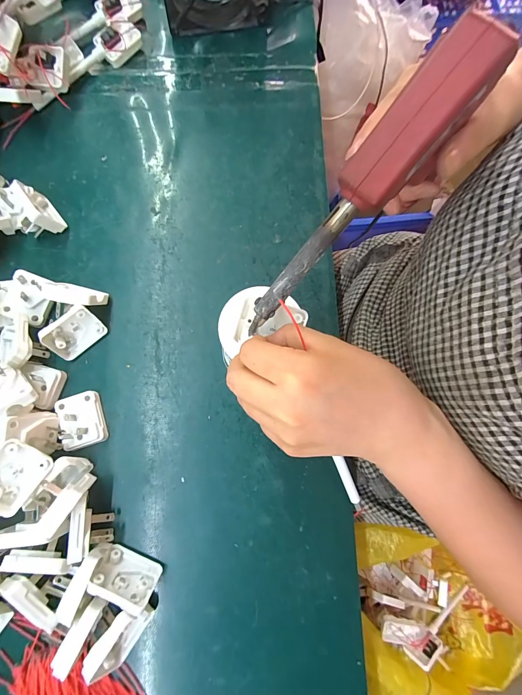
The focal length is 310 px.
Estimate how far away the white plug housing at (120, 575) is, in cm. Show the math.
Edge pixels: (91, 551), (158, 583)
Actual size: about 5.9 cm
Size in the image = sqrt((158 - 91)^2 + (583 - 551)^2) = 74 px
Depth = focal length * actual size / size in the image = 310 * 5.9 / 74 = 24.7 cm
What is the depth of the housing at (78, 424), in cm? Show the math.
Edge pixels: (73, 395), (86, 447)
Actual size: about 4.9 cm
Size in the image = sqrt((86 - 73)^2 + (447 - 395)^2) = 54 px
Depth = focal length * actual size / size in the image = 310 * 4.9 / 54 = 28.1 cm
